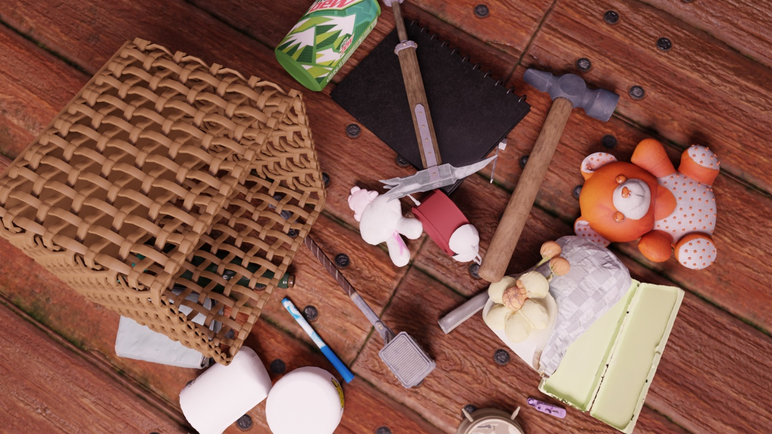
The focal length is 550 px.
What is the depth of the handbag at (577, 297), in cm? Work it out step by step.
Opposite edges: (577, 235), (550, 375)
Actual span ~ 17.5 cm
Span in pixels = sqrt((577 - 550)**2 + (375 - 235)**2) = 143 px
Depth = focal length * actual span / span in pixels = 550 * 17.5 / 143 = 67.3 cm
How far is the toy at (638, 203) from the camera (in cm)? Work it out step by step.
Opposite edges: (579, 204), (716, 204)
Actual span ~ 17.6 cm
Span in pixels = 716 - 579 = 137 px
Depth = focal length * actual span / span in pixels = 550 * 17.6 / 137 = 70.7 cm
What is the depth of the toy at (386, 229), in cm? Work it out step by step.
Opposite edges: (351, 188), (416, 239)
Actual span ~ 11.1 cm
Span in pixels = sqrt((416 - 351)**2 + (239 - 188)**2) = 83 px
Depth = focal length * actual span / span in pixels = 550 * 11.1 / 83 = 73.6 cm
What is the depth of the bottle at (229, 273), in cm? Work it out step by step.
Opposite edges: (193, 256), (289, 288)
Actual span ~ 13.5 cm
Span in pixels = sqrt((289 - 193)**2 + (288 - 256)**2) = 101 px
Depth = focal length * actual span / span in pixels = 550 * 13.5 / 101 = 73.5 cm
